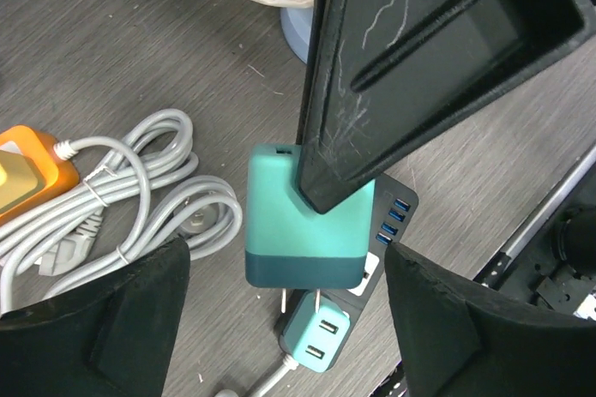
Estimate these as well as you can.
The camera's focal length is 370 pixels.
- Which way, right or left, should you tell someone standing behind the camera and facing the same way to turn so the black power strip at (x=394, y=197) is straight ahead?
= right
- If a grayscale depth render shows close things white and distant things black, which would be whiter, the black power strip or the teal plug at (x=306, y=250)?
= the teal plug
- Does the teal plug miss out on being the less distant of it and the black power strip from the lens?
= no
- If this image were rotated 180 degrees, which side of the gripper would the black power strip be on, left or right?
= left
